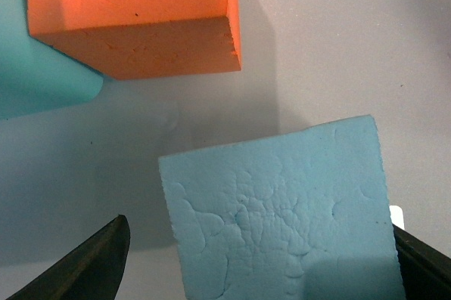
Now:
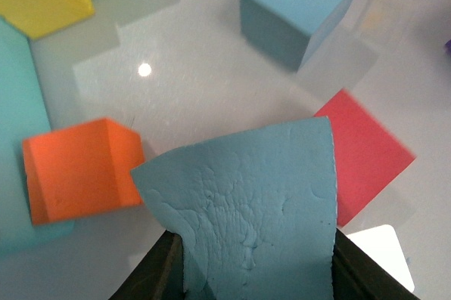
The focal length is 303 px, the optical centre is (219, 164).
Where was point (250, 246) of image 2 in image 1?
moved
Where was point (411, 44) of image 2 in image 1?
out of view
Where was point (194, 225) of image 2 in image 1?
moved
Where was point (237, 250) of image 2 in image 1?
moved
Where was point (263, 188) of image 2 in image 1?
moved
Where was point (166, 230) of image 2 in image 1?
on the gripper
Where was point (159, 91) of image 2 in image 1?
out of view
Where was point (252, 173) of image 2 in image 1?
moved
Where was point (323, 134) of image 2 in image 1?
moved
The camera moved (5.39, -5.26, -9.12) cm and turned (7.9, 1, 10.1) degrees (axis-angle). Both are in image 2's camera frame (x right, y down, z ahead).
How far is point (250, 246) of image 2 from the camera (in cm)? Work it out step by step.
Same point in image 1: it moved, so can't triangulate
Depth: about 8.6 cm
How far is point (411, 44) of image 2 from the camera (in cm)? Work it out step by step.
Same point in image 1: out of view, so can't triangulate
Depth: about 24.1 cm
